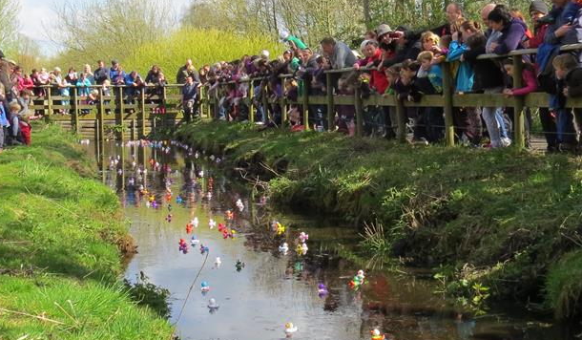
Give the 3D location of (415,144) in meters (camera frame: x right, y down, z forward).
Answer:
(1.62, -0.33, 12.15)

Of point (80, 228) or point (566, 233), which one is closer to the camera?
point (566, 233)

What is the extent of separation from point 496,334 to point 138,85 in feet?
100

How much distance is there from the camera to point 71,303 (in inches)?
221

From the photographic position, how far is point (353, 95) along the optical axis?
15.2 m

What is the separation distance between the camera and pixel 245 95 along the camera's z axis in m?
25.1

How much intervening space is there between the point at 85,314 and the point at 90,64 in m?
49.5

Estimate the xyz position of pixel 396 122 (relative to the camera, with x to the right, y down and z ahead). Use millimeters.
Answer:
(1497, -670, 13300)

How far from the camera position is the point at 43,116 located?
34691 mm

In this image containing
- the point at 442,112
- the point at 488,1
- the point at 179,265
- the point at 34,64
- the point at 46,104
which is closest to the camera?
the point at 179,265

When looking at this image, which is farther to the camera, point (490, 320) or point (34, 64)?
point (34, 64)

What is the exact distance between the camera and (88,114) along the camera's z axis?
37.5 meters

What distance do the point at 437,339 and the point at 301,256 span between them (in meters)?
3.12

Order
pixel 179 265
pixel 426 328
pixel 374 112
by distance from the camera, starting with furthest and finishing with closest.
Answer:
pixel 374 112 → pixel 179 265 → pixel 426 328

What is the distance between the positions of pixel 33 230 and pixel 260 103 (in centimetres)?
1402

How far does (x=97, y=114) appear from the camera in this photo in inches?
1215

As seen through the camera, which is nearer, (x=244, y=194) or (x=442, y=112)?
(x=442, y=112)

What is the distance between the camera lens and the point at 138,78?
1426 inches

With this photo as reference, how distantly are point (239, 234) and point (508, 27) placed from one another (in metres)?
3.85

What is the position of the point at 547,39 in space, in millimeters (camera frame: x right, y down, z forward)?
(2572, -1307, 9405)

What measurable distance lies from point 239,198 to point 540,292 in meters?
7.69

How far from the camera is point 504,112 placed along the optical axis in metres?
11.7

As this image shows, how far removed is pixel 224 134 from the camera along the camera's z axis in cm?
2299
